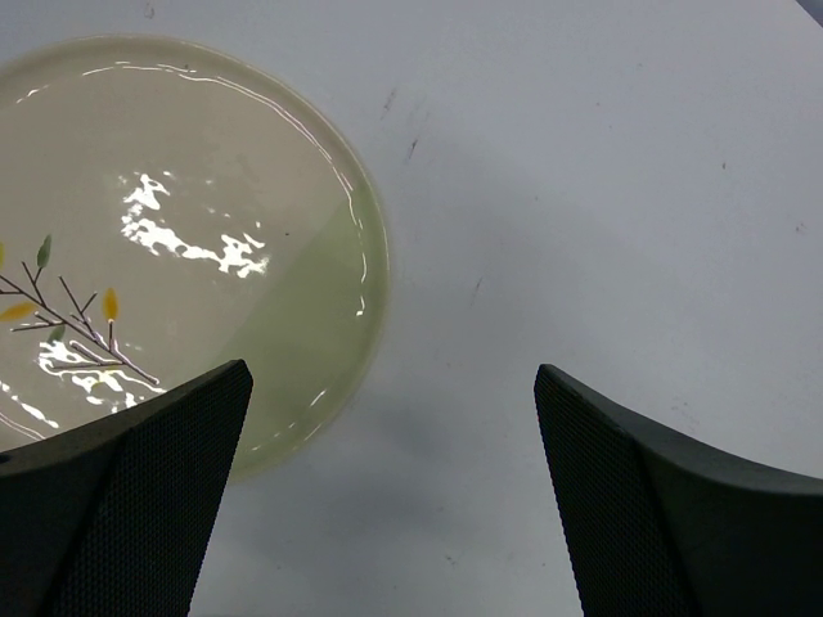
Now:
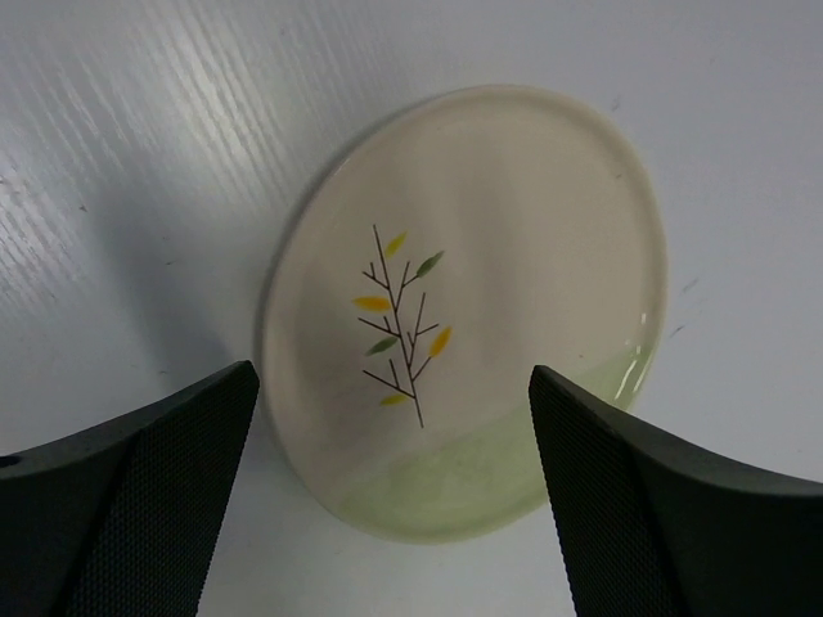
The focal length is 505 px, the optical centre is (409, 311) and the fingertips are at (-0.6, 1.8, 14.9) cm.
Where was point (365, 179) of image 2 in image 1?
out of view
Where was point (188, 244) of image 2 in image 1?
out of view
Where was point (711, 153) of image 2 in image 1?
out of view
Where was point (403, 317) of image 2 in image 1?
[56, 307]
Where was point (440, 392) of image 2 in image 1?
[148, 345]
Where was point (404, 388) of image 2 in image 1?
[108, 360]
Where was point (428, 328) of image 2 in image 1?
[89, 301]
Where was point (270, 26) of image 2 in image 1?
out of view
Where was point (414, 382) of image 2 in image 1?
[113, 350]
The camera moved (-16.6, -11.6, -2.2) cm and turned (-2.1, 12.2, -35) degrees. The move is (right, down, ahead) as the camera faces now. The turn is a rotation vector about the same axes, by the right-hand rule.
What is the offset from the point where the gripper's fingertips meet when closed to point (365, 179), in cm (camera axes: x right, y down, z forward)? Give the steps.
In image 1: out of view, so can't triangulate
Estimated depth: about 18.6 cm
Right of the camera = (x - centre x) * depth / focal length = (365 - 409) * 18.6 / 505 = -1.6 cm
Down from the camera = (y - centre y) * depth / focal length = (179 - 311) * 18.6 / 505 = -4.9 cm
From the fingertips = (right, down, depth) - fingertips = (-1.6, -4.9, 18.6) - (-0.6, 1.8, 14.9) = (-1.0, -6.7, 3.7) cm
Between the fingers? no
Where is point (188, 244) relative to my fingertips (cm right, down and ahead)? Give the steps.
In image 1: out of view, so can't triangulate
Estimated depth: about 16.6 cm
Right of the camera = (x - centre x) * depth / focal length = (188 - 409) * 16.6 / 505 = -7.3 cm
Down from the camera = (y - centre y) * depth / focal length = (244 - 311) * 16.6 / 505 = -2.2 cm
From the fingertips = (right, down, depth) - fingertips = (-7.3, -2.2, 16.6) - (-0.6, 1.8, 14.9) = (-6.7, -4.0, 1.7) cm
Between the fingers? no
